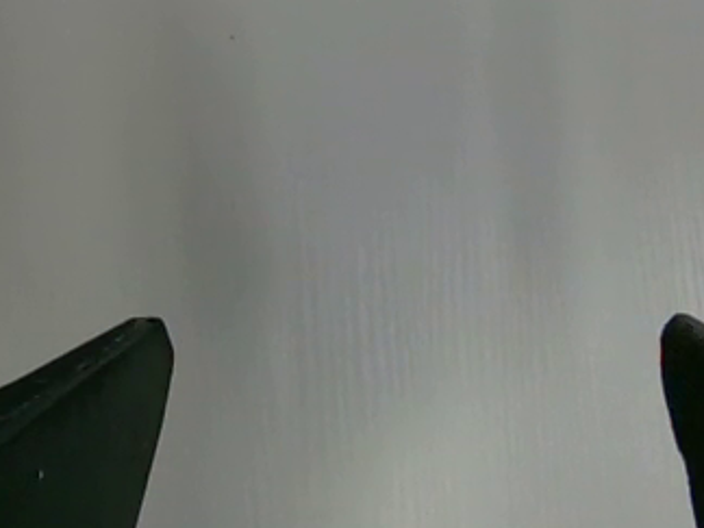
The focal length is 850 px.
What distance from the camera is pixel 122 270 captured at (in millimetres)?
349

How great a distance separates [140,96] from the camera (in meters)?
0.346

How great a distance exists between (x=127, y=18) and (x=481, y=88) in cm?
14.6

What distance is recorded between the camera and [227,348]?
34.9cm

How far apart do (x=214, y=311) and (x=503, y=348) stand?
0.387 feet

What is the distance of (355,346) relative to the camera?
1.138 feet

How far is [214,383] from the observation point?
35.0 cm

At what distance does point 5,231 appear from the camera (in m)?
0.350

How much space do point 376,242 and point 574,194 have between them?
83 mm

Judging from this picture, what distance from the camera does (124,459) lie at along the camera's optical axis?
131mm

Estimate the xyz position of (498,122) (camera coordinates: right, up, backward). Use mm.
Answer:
(60, 57, -340)

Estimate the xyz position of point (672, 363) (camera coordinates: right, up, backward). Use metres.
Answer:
(0.054, -0.017, -0.140)

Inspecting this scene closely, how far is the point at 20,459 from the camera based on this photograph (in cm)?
9.9

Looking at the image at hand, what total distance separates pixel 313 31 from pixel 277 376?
0.462 ft

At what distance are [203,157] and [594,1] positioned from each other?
0.562 ft

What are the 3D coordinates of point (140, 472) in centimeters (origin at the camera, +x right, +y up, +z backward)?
(-3.4, -3.3, -13.9)

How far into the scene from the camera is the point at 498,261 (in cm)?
34.3

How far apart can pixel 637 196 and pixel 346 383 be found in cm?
14.1
